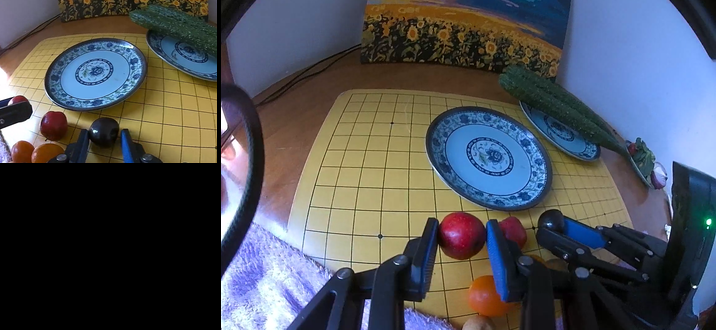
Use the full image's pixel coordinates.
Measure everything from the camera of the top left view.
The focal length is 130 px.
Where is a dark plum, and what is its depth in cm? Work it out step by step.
Position in the image: (103, 131)
Endpoints: (88, 129), (118, 134)
Apparent size = √((118 - 88)² + (134 - 129)²) = 30 px
Real size ≈ 2.7 cm
Distance = focal length · real size / apparent size = 130 · 2.7 / 30 = 11.7 cm
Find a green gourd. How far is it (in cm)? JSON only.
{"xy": [196, 35], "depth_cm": 14.7}
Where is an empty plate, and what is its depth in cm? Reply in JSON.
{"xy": [56, 75], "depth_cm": 19.0}
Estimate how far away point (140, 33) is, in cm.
25.0
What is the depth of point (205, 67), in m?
0.159
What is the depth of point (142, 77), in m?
0.151
